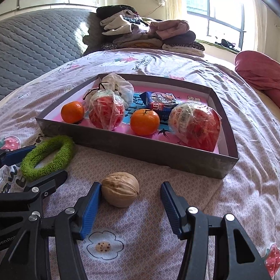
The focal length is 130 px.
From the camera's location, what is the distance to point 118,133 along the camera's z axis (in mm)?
136

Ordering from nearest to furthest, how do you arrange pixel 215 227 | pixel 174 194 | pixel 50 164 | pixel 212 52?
pixel 215 227
pixel 174 194
pixel 50 164
pixel 212 52

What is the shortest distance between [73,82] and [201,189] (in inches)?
17.65

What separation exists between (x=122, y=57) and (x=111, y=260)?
72.6cm

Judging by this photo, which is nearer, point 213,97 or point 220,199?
point 220,199

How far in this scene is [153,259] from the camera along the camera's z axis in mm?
76

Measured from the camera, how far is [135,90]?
0.30m

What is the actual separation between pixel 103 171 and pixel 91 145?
0.04 metres

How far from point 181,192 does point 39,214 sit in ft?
0.42

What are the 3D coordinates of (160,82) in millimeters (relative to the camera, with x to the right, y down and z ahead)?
(50, -141, 301)

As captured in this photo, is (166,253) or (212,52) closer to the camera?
(166,253)

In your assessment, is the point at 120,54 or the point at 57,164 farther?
the point at 120,54

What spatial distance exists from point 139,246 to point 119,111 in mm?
148

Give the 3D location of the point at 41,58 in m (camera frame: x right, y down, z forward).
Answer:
(-0.610, -0.545, 0.543)

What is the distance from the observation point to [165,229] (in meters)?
0.10

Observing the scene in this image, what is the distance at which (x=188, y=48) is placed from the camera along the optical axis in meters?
0.89

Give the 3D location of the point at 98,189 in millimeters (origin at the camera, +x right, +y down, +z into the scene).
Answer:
(-35, 41, 102)

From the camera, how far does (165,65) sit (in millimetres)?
485

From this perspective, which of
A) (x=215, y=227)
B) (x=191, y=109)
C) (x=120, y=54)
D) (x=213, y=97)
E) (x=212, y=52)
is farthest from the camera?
(x=212, y=52)

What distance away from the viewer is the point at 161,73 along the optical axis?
0.41 m

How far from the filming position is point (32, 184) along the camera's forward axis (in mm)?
85

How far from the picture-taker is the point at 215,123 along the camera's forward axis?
13.1 centimetres

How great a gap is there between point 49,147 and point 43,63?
82.8cm
